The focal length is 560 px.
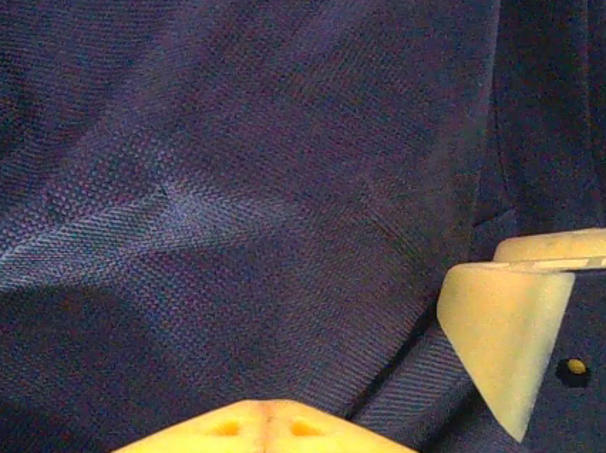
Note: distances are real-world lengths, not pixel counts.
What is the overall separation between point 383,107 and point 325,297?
0.185ft

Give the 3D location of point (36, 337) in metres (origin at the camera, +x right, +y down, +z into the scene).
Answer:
(-0.062, 0.026, 0.125)

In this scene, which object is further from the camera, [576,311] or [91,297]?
[91,297]

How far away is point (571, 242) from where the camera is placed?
170 mm

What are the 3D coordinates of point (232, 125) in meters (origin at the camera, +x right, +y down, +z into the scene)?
(-0.018, -0.025, 0.139)

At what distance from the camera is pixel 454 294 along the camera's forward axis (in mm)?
142

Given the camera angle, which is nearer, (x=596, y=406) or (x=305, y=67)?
(x=596, y=406)

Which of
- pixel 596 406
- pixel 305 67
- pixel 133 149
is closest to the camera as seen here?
pixel 596 406

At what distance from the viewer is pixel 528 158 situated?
0.218 meters

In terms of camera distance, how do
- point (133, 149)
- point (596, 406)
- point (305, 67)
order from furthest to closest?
point (305, 67), point (133, 149), point (596, 406)

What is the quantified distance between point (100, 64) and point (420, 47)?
0.301 feet

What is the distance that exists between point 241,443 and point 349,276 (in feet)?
0.292

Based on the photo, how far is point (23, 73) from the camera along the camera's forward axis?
12.5 centimetres

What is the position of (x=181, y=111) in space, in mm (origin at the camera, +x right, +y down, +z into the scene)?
(-30, -28, 134)

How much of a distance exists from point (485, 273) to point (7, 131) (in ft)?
0.373

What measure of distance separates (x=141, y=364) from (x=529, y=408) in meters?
0.088

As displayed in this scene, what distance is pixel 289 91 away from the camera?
5.79 inches

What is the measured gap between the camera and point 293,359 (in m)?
0.153

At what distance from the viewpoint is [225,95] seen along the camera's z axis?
140 millimetres

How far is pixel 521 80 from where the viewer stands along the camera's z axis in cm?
22.4

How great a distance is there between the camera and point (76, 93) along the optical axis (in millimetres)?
129

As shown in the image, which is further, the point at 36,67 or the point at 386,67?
the point at 386,67

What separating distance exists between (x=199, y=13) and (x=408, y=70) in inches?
2.49
